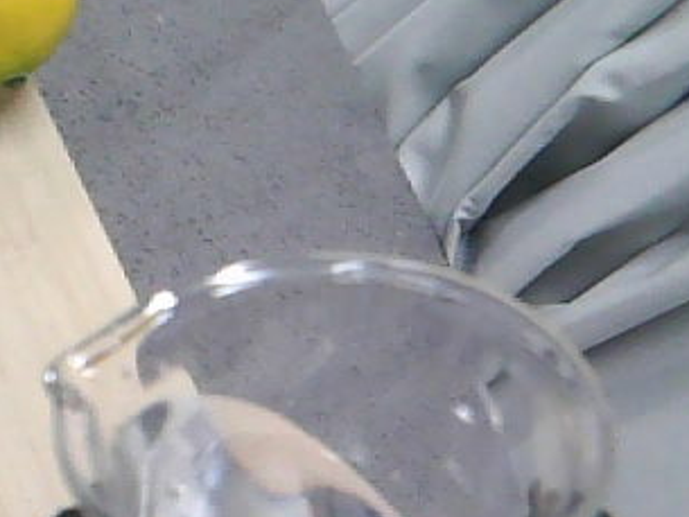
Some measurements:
How much greater is the camera distance to the spot at <443, 220> than to the spot at <161, 150>? Report lengths in meters.
0.200

How much greater is the camera distance to the spot at <606, 143> than to the spot at <256, 418>? Report lengths in meters.
0.522

How much greater is the camera distance to the spot at <552, 186> than to the spot at <145, 165>? Report lengths in meters.
0.187

The spot at <161, 150> to the spot at <23, 486>, how far? Report lengths in meters.
0.213

the depth at the spot at <23, 486>? Report lengths in meters.
0.333

How far is the spot at <443, 220> from the spot at <256, 418>? Report lengths in meters.
0.585

Find the distance between the spot at <145, 165> and the spot at <552, 186>. Report lengths in meters.
0.286

